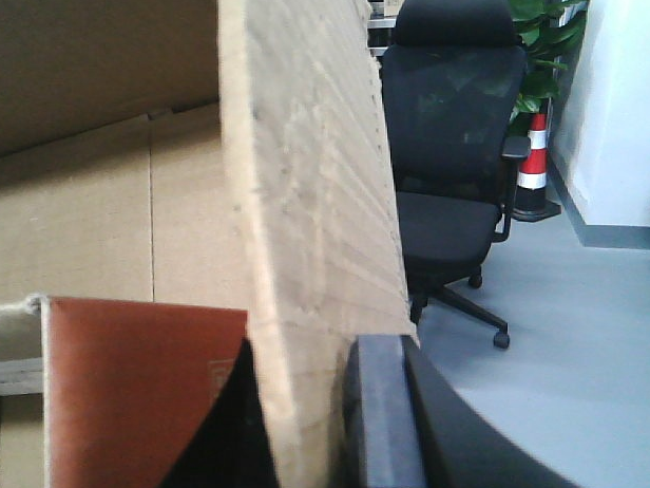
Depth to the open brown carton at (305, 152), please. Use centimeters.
~11.2 centimeters
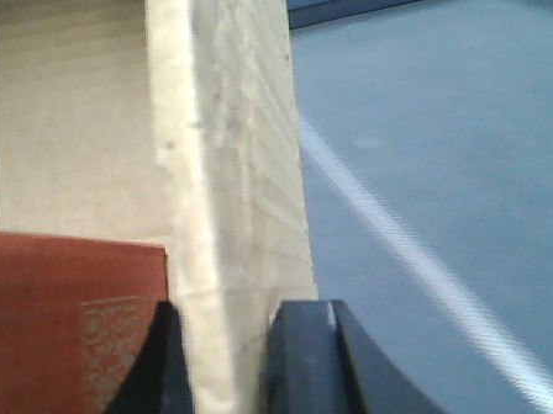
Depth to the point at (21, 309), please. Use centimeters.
~13.8 centimeters
